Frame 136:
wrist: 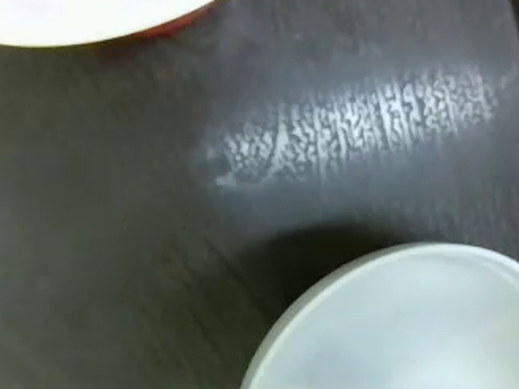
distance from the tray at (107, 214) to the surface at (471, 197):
13.3 centimetres
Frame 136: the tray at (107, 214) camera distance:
19.5 centimetres
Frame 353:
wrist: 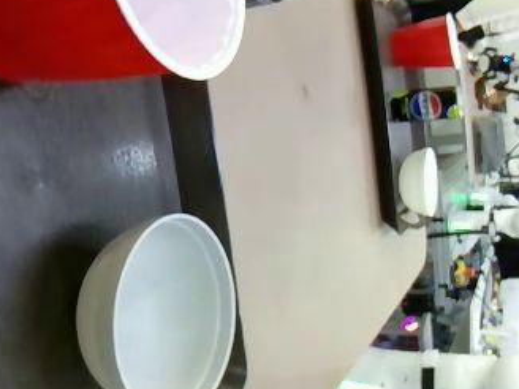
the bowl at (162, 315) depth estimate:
34.6 centimetres
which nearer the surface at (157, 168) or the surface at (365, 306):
the surface at (157, 168)
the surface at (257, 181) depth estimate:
50.8 centimetres
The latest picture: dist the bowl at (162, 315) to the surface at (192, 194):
9.1 centimetres
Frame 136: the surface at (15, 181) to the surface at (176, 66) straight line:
7.0 centimetres
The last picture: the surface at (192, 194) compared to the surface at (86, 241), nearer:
the surface at (86, 241)
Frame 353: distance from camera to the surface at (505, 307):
260.6 centimetres
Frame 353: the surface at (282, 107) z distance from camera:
56.5 centimetres
